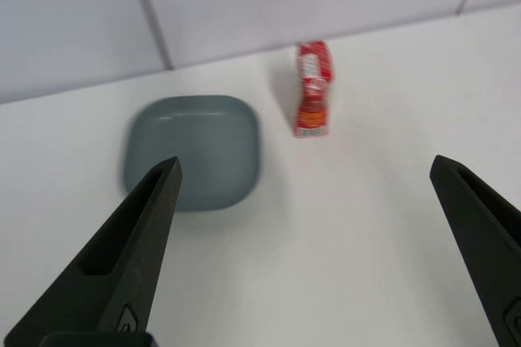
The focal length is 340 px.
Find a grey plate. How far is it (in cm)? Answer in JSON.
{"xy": [199, 128], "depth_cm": 38.2}
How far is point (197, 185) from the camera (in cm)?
35.1
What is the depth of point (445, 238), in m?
0.332
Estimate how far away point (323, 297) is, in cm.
30.2
